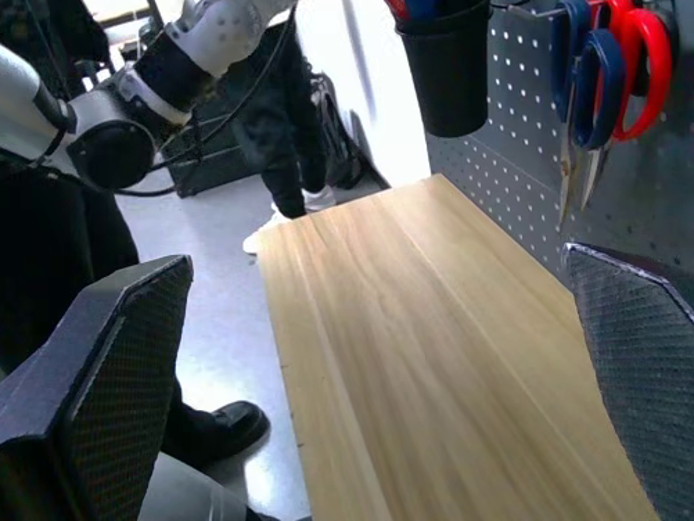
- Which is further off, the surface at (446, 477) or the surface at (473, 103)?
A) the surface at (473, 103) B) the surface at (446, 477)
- A
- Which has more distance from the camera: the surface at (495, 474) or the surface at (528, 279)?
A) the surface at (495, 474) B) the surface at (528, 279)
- B
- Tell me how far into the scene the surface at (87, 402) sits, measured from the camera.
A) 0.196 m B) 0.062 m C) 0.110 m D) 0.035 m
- B
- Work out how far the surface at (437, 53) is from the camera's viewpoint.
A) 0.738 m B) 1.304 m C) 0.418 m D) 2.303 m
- C
